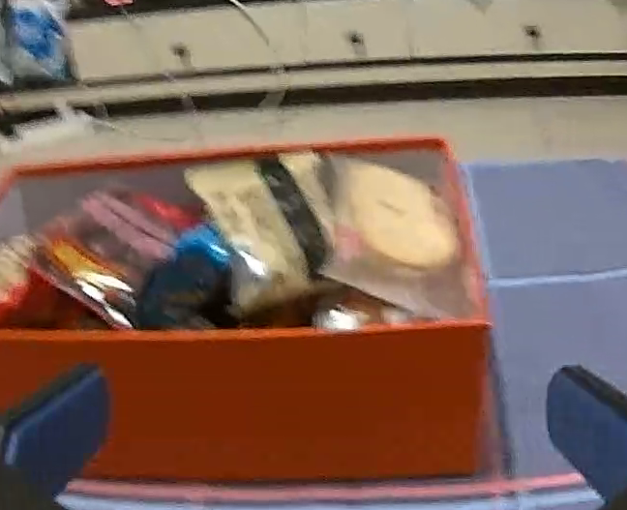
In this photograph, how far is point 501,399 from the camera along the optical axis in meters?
0.392

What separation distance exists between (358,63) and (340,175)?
1.339 m

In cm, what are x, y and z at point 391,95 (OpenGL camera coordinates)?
(18.9, 38.7, -171.6)

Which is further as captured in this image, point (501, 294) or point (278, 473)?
point (501, 294)

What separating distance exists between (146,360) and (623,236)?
14.29 inches

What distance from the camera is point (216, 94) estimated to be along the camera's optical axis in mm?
1709

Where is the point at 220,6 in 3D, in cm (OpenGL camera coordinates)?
(-22.0, 57.3, -159.4)

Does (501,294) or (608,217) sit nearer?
(501,294)

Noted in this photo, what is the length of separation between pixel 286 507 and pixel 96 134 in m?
1.496

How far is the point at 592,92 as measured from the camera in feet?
5.428

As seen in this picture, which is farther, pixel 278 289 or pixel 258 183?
pixel 258 183

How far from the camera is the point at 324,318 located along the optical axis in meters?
0.341

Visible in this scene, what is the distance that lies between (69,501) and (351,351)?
184mm

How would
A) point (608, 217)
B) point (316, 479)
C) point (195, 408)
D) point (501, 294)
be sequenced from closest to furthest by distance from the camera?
point (195, 408) → point (316, 479) → point (501, 294) → point (608, 217)

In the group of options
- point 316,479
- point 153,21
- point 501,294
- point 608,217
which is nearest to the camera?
point 316,479

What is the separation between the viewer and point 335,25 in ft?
5.231

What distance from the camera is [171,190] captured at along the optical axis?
18.02 inches

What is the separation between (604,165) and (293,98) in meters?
1.207

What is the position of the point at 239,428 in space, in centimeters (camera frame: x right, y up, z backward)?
(-3.5, -8.2, -33.4)

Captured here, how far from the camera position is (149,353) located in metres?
0.309

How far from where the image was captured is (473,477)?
35.2 centimetres

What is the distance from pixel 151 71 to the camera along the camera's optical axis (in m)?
1.690

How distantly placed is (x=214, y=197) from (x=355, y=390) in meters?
0.124
